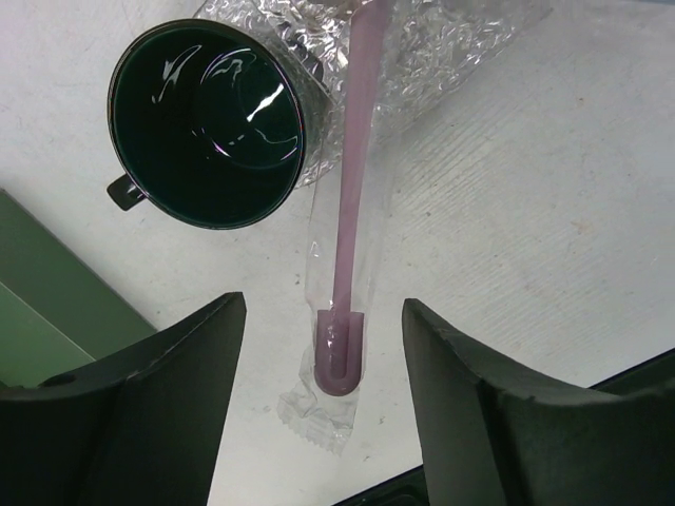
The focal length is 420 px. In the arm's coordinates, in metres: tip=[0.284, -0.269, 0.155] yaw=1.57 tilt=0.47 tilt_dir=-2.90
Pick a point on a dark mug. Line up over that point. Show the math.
Dark mug: at (207, 118)
Where the gripper would land: (356, 195)
Offset right in the image ~ -0.091 m
Offset up in the image ~ 0.049 m
Image right, in the arm's axes = (cos(yaw), sin(yaw)) = (cos(1.57), sin(1.57)) = (0.001, 1.000)
Image up, in the arm's axes = (-sin(yaw), cos(yaw)) = (-1.000, 0.001)
Move = offset right * image right + offset up * image up = -0.091 * (0.001, 1.000) + 0.049 * (-1.000, 0.001) = (-0.049, -0.091) m
New position = tip + move = (0.284, -0.269) + (-0.049, -0.091) = (0.235, -0.360) m
Distance to move = sqrt((-0.049)**2 + (-0.091)**2) = 0.103 m
Lined up to begin with (within 0.02 m)? 0.103 >= 0.02, so no
